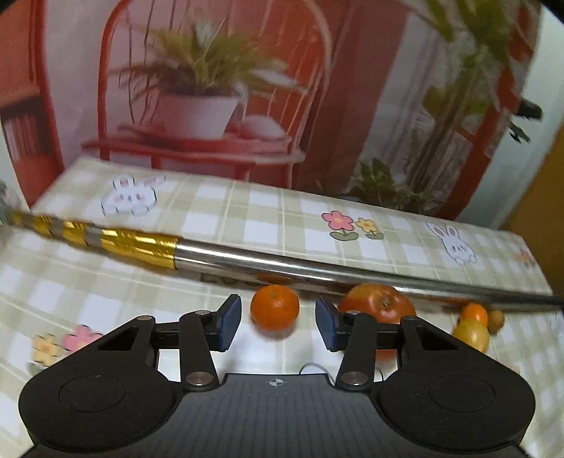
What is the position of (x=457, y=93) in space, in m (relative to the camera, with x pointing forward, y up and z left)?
(0.380, 0.294, -0.368)

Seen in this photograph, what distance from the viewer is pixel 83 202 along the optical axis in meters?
0.253

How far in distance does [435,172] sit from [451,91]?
0.659 ft

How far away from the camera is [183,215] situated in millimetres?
271

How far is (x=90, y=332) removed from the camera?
0.159 meters

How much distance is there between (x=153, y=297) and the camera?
19.6 centimetres

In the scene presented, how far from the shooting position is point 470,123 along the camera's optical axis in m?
0.424

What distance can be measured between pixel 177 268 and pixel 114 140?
0.378 metres

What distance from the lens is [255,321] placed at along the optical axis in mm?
191

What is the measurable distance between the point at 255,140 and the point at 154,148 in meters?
0.195

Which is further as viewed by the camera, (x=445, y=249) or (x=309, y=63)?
(x=309, y=63)

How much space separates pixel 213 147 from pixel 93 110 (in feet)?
0.841

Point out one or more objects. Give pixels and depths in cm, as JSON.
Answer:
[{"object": "small orange", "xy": [275, 307], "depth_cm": 18.5}, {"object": "red tomato", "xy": [376, 303], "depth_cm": 17.2}]

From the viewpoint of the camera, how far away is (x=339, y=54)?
13.66 inches

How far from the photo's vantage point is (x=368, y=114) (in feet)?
1.419

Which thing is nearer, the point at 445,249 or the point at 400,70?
the point at 445,249

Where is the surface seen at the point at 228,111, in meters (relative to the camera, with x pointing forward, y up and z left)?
(0.415, 0.219, 0.083)

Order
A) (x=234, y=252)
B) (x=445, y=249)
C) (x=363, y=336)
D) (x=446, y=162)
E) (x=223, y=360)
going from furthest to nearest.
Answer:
(x=446, y=162), (x=445, y=249), (x=234, y=252), (x=223, y=360), (x=363, y=336)
